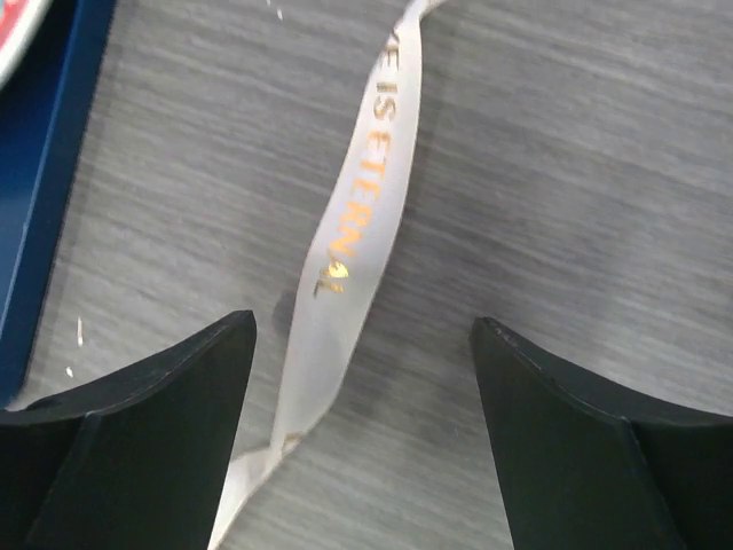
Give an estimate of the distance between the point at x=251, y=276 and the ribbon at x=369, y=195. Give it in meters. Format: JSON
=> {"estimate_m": 0.056}
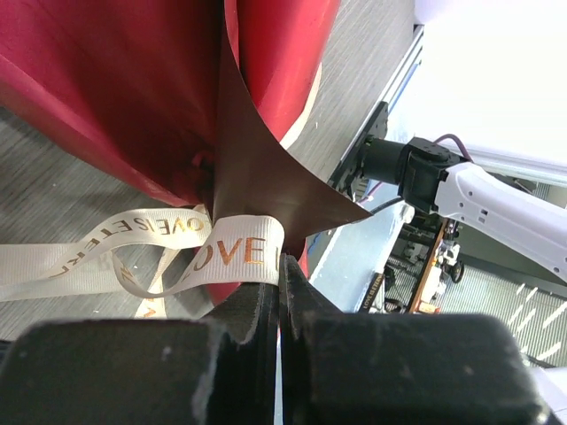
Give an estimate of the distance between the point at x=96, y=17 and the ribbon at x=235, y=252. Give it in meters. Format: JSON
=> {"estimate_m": 0.087}
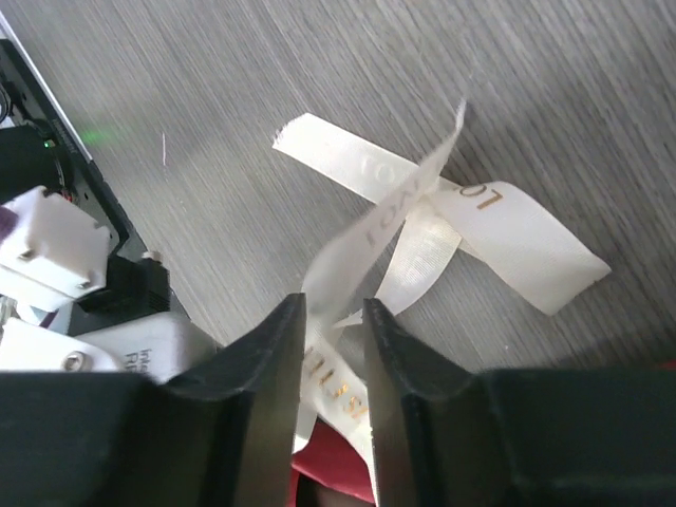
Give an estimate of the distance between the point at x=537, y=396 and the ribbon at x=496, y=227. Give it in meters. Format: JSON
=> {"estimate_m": 0.136}
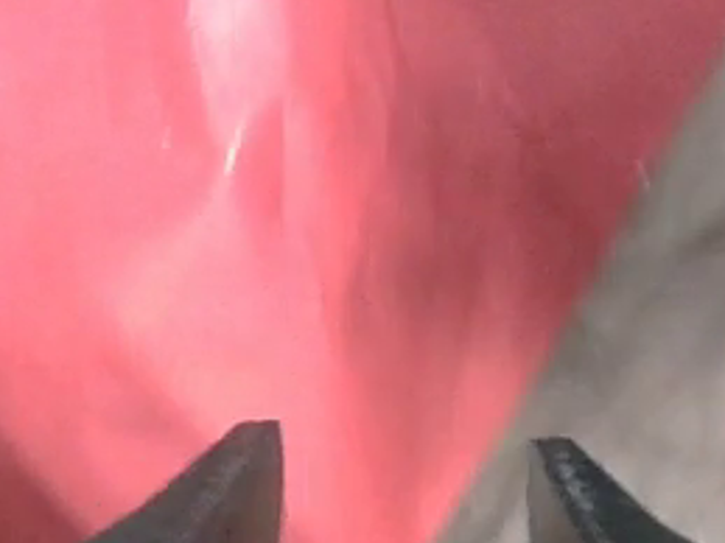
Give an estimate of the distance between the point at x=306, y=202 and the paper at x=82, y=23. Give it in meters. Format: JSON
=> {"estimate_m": 0.052}
